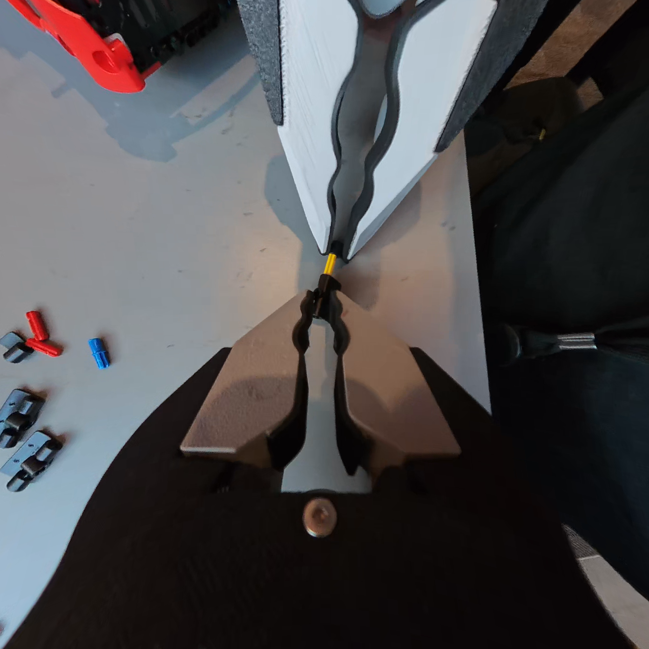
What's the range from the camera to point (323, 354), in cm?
16 centimeters

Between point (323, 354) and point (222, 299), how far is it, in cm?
6 centimeters

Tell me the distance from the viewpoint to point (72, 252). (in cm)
15 centimeters

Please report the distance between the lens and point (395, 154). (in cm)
11 centimeters

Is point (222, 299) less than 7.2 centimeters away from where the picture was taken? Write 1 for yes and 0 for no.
0

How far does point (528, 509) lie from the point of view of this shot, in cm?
6 centimeters

